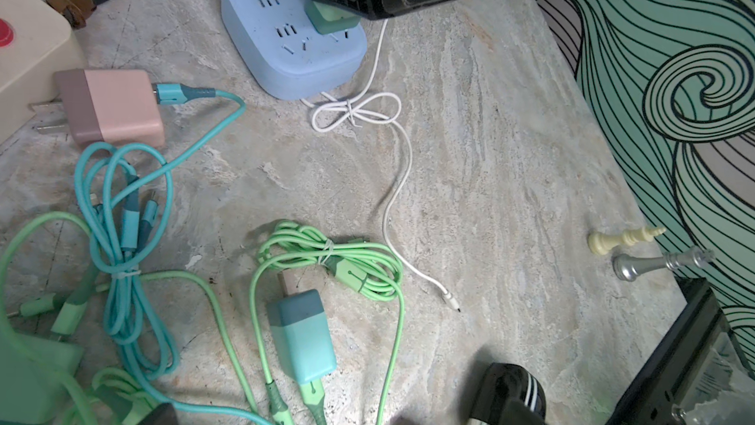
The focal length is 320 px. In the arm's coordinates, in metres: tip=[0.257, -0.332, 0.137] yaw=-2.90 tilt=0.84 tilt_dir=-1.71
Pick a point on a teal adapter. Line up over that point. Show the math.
Teal adapter: pixel (303, 339)
Going straight down, the gripper lands at: (268, 373)
Gap right in the image ~ 0.014 m
Gap up in the image ~ 0.018 m
Image right, in the arm's axes = (cos(yaw), sin(yaw)) = (cos(-2.90), sin(-2.90)) = (-0.971, -0.239)
Image up, in the arm's axes = (-sin(yaw), cos(yaw)) = (0.239, -0.971)
Move = gap right * image right + gap up * image up = 0.014 * (-0.971, -0.239) + 0.018 * (0.239, -0.971) = (-0.009, -0.021) m
Goal = tip + move = (0.257, -0.332) + (-0.009, -0.021) = (0.248, -0.353) m
Length of the move = sqrt((-0.009)**2 + (-0.021)**2) = 0.023 m
Lined up already (within 0.02 m)? 0.023 >= 0.02, so no
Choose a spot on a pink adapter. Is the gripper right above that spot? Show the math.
Pink adapter: pixel (112, 105)
Going straight down, the gripper lands at: (268, 373)
Gap right in the image ~ -0.100 m
Gap up in the image ~ 0.139 m
Image right, in the arm's axes = (cos(yaw), sin(yaw)) = (cos(-2.90), sin(-2.90)) = (-0.971, -0.239)
Image up, in the arm's axes = (-sin(yaw), cos(yaw)) = (0.239, -0.971)
Move = gap right * image right + gap up * image up = -0.100 * (-0.971, -0.239) + 0.139 * (0.239, -0.971) = (0.130, -0.111) m
Goal = tip + move = (0.257, -0.332) + (0.130, -0.111) = (0.387, -0.443) m
Length of the move = sqrt(0.130**2 + (-0.111)**2) = 0.171 m
Lined up (within 0.02 m)? 0.171 >= 0.02, so no
